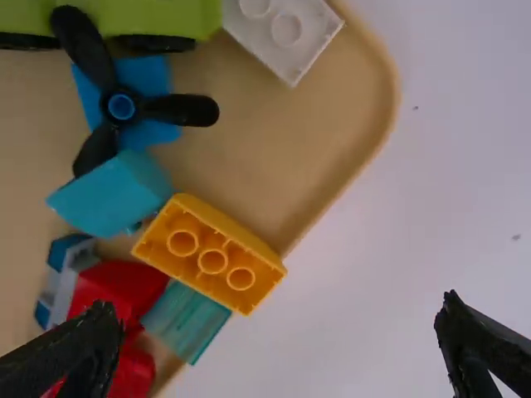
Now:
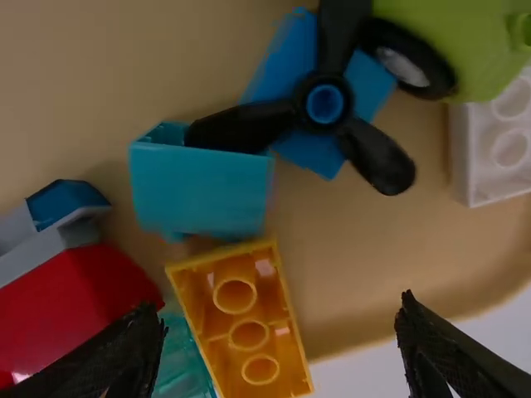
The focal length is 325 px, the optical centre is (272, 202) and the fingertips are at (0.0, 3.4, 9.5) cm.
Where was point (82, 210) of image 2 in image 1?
[70, 249]
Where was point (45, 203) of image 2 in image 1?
[55, 257]
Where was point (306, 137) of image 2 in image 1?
[133, 129]
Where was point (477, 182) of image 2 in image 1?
[285, 68]
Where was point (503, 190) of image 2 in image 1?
[309, 58]
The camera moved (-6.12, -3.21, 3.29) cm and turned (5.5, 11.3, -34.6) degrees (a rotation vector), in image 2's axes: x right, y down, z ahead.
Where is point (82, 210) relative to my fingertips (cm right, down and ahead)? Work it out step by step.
In image 1: (70, 249)
Lens distortion: small
Corrected for the turn = (70, 249) rotated by (-5.5, -11.3, 34.6) degrees = (-28, 124)
Shift in x = -28 - 82 = -110 px
Pixels from centre = -28 - 272 = -300 px
Depth = (focal length * move right - pixels from centre * move ahead) / shift = (325 * (-6.12) - (-300) * 3.29) / (-110) = (-1989 - (-987)) / (-110) = -1002 / (-110) = 9.1 cm
Right of the camera = (x - centre x) * depth / focal length = (82 - 272) * 9.1 / 325 = -5.3 cm
Down from the camera = (y - centre y) * depth / focal length = (210 - 202) * 9.1 / 325 = 0.2 cm
Offset = (right, down, depth) - fingertips = (-5.3, 0.2, 9.1) - (0.0, 3.4, 9.5) = (-5.3, -3.2, -0.4) cm
Is that point where the fingertips would close? no
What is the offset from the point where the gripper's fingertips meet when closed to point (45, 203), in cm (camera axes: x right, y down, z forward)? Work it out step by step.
In image 1: (55, 257)
Lens distortion: small
Corrected for the turn = (55, 257) rotated by (-5.5, -11.3, 34.6) degrees = (-51, 121)
Shift in x = -51 - 45 = -96 px
Pixels from centre = -51 - 272 = -323 px
Depth = (focal length * move right - pixels from centre * move ahead) / shift = (325 * (-6.12) - (-323) * 3.29) / (-96) = (-1989 - (-1062.67)) / (-96) = -926.33 / (-96) = 9.6 cm
Right of the camera = (x - centre x) * depth / focal length = (45 - 272) * 9.6 / 325 = -6.7 cm
Down from the camera = (y - centre y) * depth / focal length = (203 - 202) * 9.6 / 325 = 0.0 cm
Offset = (right, down, depth) - fingertips = (-6.7, 0.0, 9.6) - (0.0, 3.4, 9.5) = (-6.7, -3.4, 0.1) cm
Is that point where the fingertips would close? no
